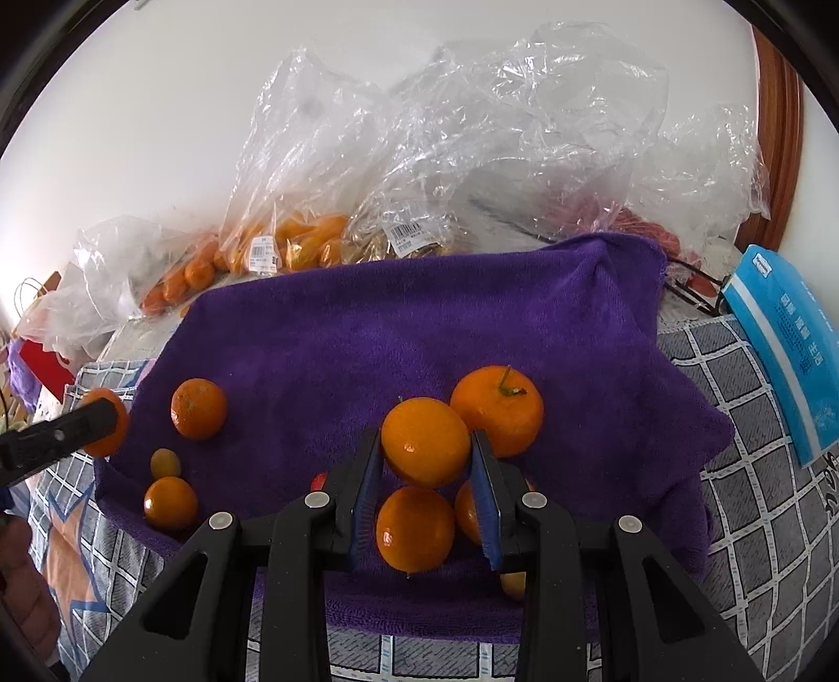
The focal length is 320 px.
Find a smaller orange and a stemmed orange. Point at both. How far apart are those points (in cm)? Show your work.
Smaller orange: pixel (426, 441), depth ~ 10.3 cm
Stemmed orange: pixel (497, 409), depth ~ 12.8 cm
Gap across the image ~ 2.9 cm
Depth gap = 12.8 - 10.3 = 2.5 cm
Total distance = sqrt(gap across the image**2 + depth gap**2) = sqrt(2.9**2 + 2.5**2) = 3.8 cm
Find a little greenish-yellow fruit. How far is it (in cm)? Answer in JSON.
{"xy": [165, 462], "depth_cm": 14.5}
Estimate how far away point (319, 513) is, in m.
0.071
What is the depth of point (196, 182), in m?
0.313
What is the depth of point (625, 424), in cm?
13.7
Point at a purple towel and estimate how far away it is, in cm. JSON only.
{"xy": [420, 326], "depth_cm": 21.0}
